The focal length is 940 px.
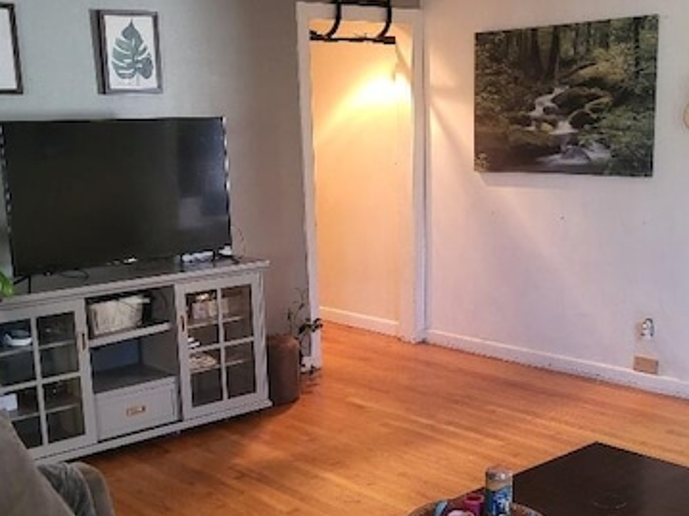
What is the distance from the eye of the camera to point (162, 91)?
4524 mm

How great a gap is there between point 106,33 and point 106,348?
1419 mm

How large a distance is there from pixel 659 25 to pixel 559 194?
0.98 m

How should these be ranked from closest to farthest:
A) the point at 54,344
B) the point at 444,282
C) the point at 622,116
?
the point at 54,344, the point at 622,116, the point at 444,282

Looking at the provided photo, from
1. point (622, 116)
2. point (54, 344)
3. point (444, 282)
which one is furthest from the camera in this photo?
point (444, 282)

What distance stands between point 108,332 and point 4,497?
2.37 m

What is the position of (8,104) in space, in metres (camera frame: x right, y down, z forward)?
(-1.41, -0.64, 4.03)

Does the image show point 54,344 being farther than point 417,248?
No

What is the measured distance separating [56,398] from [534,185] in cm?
272

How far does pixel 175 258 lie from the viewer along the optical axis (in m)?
4.40

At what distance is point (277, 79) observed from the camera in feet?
16.2

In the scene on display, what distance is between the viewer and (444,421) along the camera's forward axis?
4.33 meters

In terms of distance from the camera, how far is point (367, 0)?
17.2 ft

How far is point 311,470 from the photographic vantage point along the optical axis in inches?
148

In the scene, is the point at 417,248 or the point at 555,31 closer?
the point at 555,31

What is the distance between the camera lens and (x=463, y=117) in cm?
542

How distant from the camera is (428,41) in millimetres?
5574

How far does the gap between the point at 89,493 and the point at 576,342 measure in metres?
3.59

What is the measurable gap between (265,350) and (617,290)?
1.82m

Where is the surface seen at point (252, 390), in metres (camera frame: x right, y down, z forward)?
(-0.44, 0.64, 4.51)

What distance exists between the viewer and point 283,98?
4.99 metres

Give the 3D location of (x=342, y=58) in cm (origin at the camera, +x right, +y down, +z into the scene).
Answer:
(-1, -126, 608)
